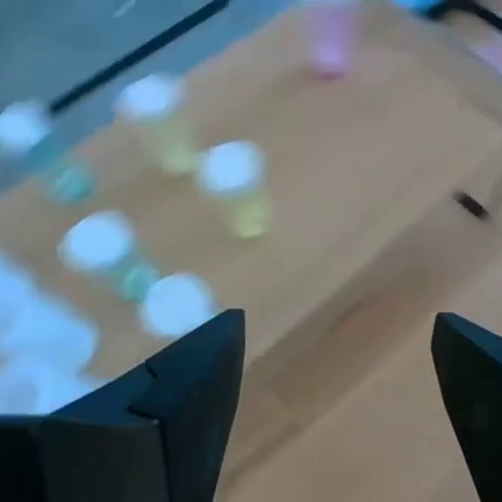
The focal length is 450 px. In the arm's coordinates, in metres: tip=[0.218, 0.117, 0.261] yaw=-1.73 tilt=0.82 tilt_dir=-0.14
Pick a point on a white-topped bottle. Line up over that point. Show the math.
White-topped bottle: at (21, 140)
Spot straight below the gripper: (321, 437)
Offset right in the picture: about -0.161 m
Offset up in the picture: about 0.129 m
Picture right, in the arm's axes = (cos(yaw), sin(yaw)) = (cos(-1.73), sin(-1.73)) = (-0.159, -0.987)
Picture up, in the arm's axes = (-sin(yaw), cos(yaw)) = (0.987, -0.159)
Move = offset right * picture right + offset up * picture up = -0.161 * (-0.159, -0.987) + 0.129 * (0.987, -0.159) = (0.153, 0.138) m
New position = tip + move = (0.218, 0.117) + (0.153, 0.138) = (0.371, 0.255) m
Distance to move = sqrt(0.153^2 + 0.138^2) = 0.206 m
Lined up already (within 0.02 m)? 0.206 >= 0.02, so no
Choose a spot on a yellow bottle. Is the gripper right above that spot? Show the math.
Yellow bottle: at (232, 168)
Spot straight below the gripper: (321, 437)
Offset right in the picture: about -0.045 m
Offset up in the picture: about 0.101 m
Picture right, in the arm's axes = (cos(yaw), sin(yaw)) = (cos(-1.73), sin(-1.73)) = (-0.159, -0.987)
Picture up, in the arm's axes = (-sin(yaw), cos(yaw)) = (0.987, -0.159)
Move = offset right * picture right + offset up * picture up = -0.045 * (-0.159, -0.987) + 0.101 * (0.987, -0.159) = (0.107, 0.028) m
New position = tip + move = (0.218, 0.117) + (0.107, 0.028) = (0.325, 0.145) m
Distance to move = sqrt(0.107^2 + 0.028^2) = 0.111 m
Lined up (within 0.02 m)? 0.111 >= 0.02, so no
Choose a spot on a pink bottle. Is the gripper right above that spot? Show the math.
Pink bottle: at (338, 25)
Spot straight below the gripper: (321, 437)
Offset right in the picture: about 0.011 m
Offset up in the picture: about 0.223 m
Picture right, in the arm's axes = (cos(yaw), sin(yaw)) = (cos(-1.73), sin(-1.73)) = (-0.159, -0.987)
Picture up, in the arm's axes = (-sin(yaw), cos(yaw)) = (0.987, -0.159)
Move = offset right * picture right + offset up * picture up = 0.011 * (-0.159, -0.987) + 0.223 * (0.987, -0.159) = (0.218, -0.046) m
New position = tip + move = (0.218, 0.117) + (0.218, -0.046) = (0.436, 0.071) m
Distance to move = sqrt(0.218^2 + (-0.046)^2) = 0.223 m
Lined up (within 0.02 m)? 0.223 >= 0.02, so no
